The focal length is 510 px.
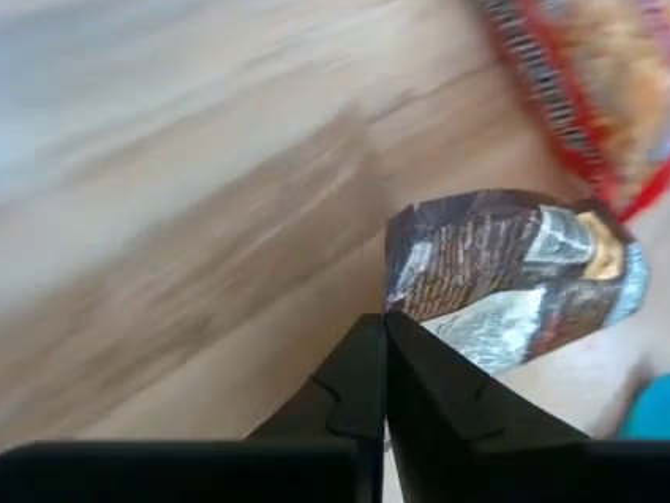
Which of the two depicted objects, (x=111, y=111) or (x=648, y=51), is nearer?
(x=111, y=111)

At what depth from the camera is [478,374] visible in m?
0.076

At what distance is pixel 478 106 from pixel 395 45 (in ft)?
0.141

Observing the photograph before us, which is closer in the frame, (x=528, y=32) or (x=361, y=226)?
(x=361, y=226)

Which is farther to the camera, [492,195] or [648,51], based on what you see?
[648,51]

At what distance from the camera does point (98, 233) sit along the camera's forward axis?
4.61 inches

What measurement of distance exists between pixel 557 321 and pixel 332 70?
99 millimetres

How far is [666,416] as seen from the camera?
0.249 metres

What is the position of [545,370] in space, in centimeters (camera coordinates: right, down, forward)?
(8.7, 4.9, 21.0)

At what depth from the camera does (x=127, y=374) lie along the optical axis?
4.70 inches

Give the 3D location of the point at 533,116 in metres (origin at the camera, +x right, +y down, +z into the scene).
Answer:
(0.083, -0.056, 0.212)

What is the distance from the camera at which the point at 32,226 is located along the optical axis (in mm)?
110

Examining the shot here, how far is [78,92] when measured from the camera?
0.380ft

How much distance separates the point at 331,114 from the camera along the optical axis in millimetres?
155

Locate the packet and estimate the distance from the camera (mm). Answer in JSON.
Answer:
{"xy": [512, 276], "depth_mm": 133}

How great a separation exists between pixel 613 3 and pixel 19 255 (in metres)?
0.198

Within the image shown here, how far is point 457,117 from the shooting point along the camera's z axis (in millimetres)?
186

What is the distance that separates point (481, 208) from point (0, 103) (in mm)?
113
